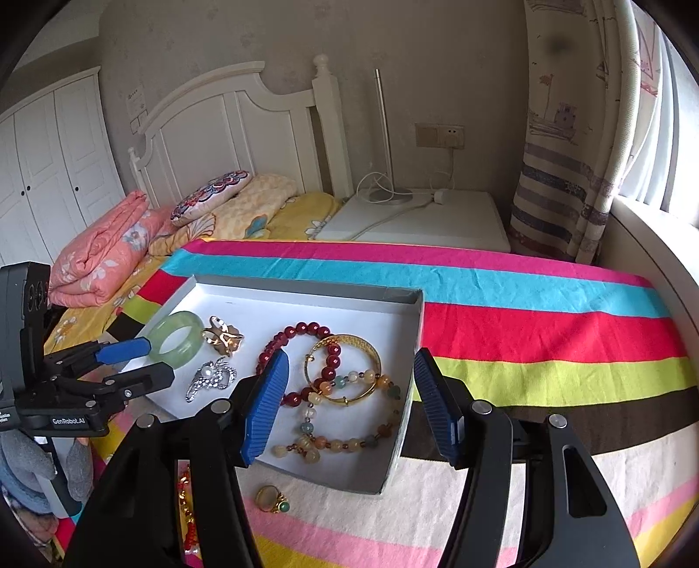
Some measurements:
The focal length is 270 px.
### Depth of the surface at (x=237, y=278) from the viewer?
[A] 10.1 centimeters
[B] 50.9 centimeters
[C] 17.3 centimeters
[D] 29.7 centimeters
D

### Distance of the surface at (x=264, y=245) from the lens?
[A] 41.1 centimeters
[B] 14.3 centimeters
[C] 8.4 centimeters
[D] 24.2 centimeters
A

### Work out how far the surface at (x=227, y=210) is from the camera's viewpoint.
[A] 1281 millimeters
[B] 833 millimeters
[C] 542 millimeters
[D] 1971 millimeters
B

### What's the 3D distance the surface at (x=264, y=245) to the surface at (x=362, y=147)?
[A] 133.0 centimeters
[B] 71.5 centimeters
B

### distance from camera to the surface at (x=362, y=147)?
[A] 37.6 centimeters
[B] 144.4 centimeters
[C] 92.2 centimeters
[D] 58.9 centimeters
C

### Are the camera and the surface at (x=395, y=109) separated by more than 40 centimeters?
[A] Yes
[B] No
A

